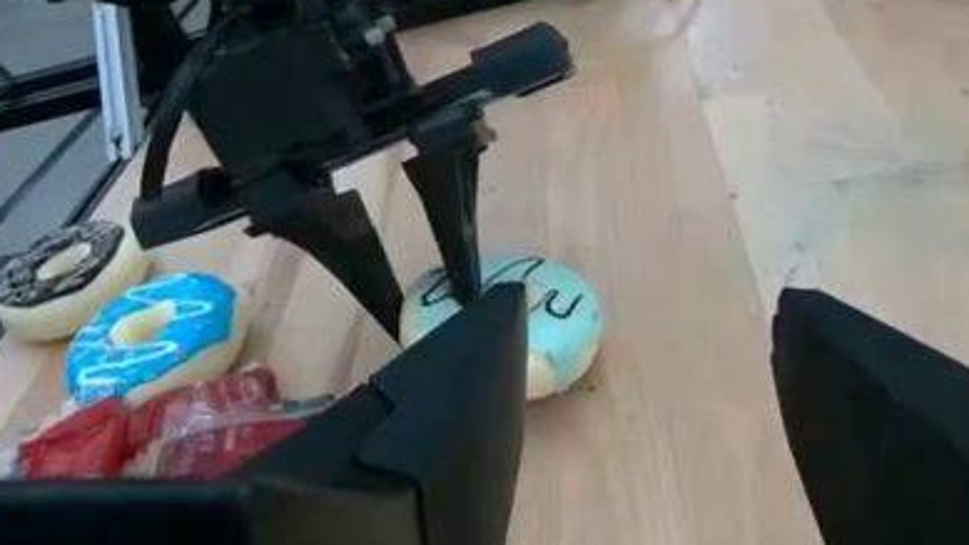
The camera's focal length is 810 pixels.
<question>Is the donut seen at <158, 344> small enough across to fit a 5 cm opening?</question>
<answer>No.</answer>
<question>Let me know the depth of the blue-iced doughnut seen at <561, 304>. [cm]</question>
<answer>32.2 cm.</answer>
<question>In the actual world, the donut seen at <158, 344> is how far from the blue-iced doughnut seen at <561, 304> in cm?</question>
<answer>19.3 cm.</answer>
